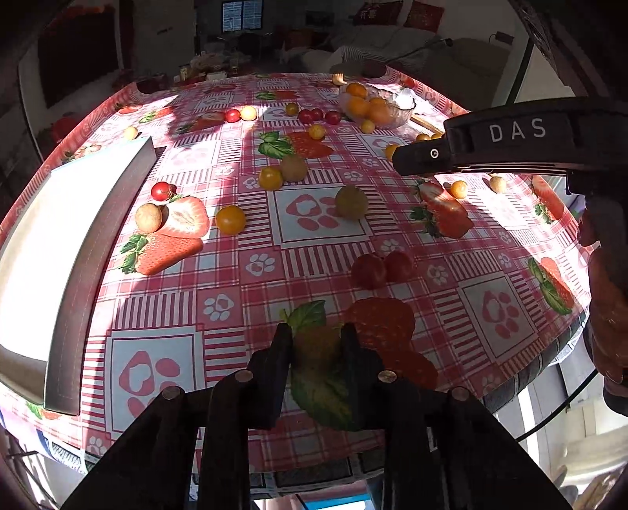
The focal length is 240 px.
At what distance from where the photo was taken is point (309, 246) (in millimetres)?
170

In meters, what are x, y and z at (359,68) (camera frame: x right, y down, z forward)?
(0.252, -1.177, 1.052)

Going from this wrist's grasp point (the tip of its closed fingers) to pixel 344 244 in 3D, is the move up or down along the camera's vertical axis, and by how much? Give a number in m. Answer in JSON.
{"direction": "up", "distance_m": 0.052}

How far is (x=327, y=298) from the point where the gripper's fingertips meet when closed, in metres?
0.025

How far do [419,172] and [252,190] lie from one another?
14.1 centimetres

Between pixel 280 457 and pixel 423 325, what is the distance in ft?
0.377

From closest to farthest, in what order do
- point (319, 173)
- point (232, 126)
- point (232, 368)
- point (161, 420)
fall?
1. point (161, 420)
2. point (232, 368)
3. point (319, 173)
4. point (232, 126)

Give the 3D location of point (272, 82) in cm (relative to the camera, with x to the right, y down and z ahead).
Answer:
(-10.9, -45.7, 46.1)

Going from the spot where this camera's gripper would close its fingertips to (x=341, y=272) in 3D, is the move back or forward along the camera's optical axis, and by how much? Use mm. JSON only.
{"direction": "forward", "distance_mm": 30}

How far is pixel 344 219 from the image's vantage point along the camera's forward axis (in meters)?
0.191

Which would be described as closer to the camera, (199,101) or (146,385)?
(146,385)

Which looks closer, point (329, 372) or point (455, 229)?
point (329, 372)

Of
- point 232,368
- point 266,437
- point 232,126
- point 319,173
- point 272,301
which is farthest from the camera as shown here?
point 232,126

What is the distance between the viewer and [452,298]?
0.513 feet

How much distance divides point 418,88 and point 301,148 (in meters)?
0.468

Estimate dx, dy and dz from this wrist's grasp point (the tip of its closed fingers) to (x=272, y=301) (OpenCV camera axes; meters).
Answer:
(-0.026, -0.015, 0.013)

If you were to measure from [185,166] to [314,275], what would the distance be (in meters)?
0.192

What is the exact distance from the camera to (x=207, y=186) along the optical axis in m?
0.202

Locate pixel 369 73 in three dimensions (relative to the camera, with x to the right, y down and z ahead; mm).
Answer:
(298, -1096, 1019)

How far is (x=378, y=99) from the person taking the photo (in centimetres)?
32.6

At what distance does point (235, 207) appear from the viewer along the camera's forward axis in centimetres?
16.4

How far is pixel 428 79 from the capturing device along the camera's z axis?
94.9 cm

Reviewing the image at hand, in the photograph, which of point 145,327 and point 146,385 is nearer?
point 146,385

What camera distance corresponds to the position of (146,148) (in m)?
0.197

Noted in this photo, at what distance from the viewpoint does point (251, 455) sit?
89 mm

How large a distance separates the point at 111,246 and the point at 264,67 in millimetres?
3810

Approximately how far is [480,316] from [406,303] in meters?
0.065
